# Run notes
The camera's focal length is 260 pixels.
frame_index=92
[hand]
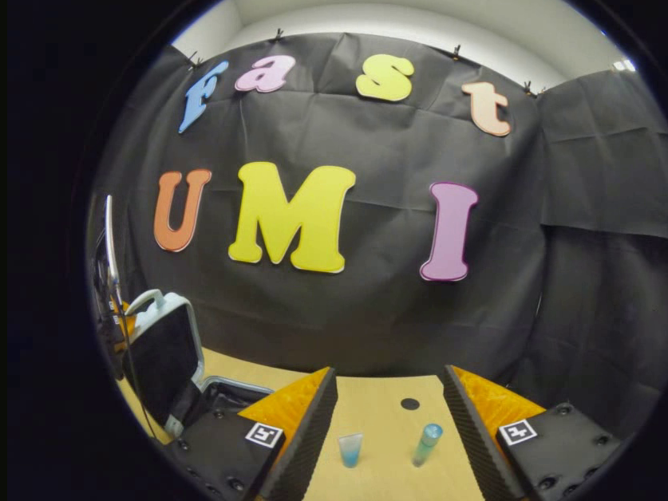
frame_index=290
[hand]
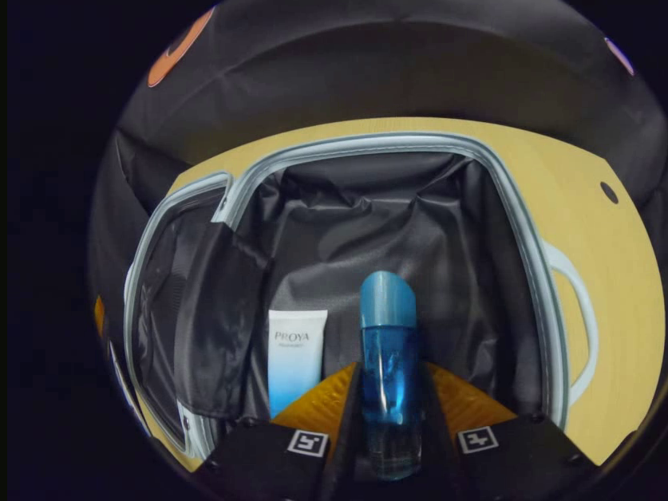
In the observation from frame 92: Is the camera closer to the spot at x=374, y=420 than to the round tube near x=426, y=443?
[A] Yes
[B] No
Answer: [B]
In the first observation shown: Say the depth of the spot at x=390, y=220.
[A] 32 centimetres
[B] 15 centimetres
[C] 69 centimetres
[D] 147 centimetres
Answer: [C]
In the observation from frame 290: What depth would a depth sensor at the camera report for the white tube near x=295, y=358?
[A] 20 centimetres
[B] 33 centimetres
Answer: [A]
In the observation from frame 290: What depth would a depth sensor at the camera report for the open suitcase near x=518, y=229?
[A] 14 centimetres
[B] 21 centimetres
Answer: [A]
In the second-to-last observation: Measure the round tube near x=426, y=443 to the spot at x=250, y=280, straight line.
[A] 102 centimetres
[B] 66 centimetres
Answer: [B]
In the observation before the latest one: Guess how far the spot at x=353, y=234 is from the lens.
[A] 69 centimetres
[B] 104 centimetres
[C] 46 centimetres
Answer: [A]
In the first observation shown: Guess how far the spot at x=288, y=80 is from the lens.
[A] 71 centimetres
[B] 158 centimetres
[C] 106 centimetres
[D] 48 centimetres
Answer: [A]
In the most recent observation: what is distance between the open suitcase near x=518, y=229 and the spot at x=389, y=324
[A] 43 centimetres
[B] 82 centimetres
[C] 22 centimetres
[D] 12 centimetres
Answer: [D]
